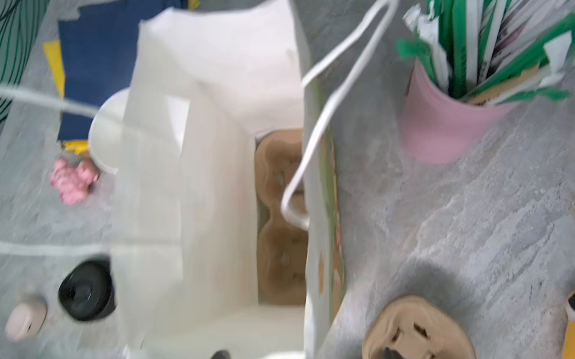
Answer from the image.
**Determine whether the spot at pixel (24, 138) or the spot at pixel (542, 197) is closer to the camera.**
spot at pixel (542, 197)

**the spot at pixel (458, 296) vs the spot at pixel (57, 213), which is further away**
spot at pixel (57, 213)

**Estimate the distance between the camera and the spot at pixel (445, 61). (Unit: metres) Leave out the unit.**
0.256

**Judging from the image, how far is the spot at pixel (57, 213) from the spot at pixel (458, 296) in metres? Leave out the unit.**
0.645

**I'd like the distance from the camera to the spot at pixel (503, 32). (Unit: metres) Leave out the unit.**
0.266

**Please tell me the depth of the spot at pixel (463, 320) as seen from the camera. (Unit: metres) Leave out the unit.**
0.347

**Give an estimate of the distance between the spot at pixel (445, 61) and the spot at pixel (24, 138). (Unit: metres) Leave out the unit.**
0.708

